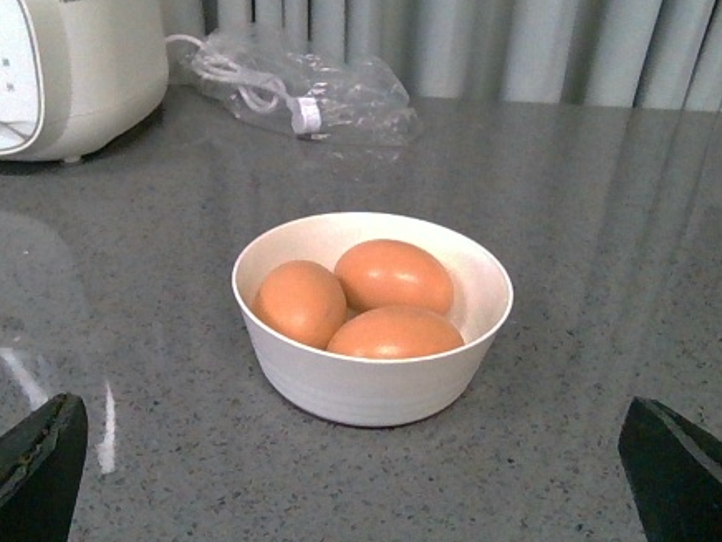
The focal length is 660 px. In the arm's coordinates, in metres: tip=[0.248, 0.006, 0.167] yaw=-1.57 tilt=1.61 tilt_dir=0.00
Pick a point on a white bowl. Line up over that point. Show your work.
White bowl: at (351, 391)
Where the gripper would land: below the image
Error right in the image ≈ 0.013 m
Error up in the image ≈ 0.122 m
Image right, in the arm's axes = (cos(yaw), sin(yaw)) = (cos(-1.57), sin(-1.57)) = (0.001, -1.000)
Image up, in the arm's axes = (-sin(yaw), cos(yaw)) = (1.000, 0.001)
Move = error right · image right + error up · image up = 0.013 · (0.001, -1.000) + 0.122 · (1.000, 0.001) = (0.122, -0.013) m
New position = tip + move = (0.248, 0.006) + (0.122, -0.013) = (0.370, -0.007) m
Length of the move = √(0.122² + (-0.013)²) = 0.123 m
Lined up before the move (within 0.02 m)? 0.123 ≥ 0.02, so no
